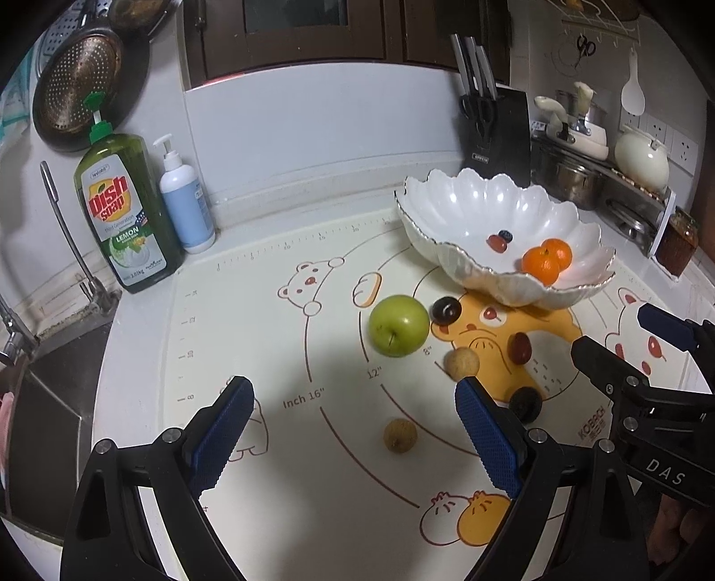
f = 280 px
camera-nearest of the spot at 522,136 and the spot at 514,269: The spot at 514,269.
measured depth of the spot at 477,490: 13.9 cm.
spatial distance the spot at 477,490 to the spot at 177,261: 44.0 cm.
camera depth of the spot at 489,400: 8.7 cm.
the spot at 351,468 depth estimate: 16.1 cm.
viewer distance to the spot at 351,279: 30.1 cm.
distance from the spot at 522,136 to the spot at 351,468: 61.7 cm.
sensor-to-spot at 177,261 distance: 34.0 cm.
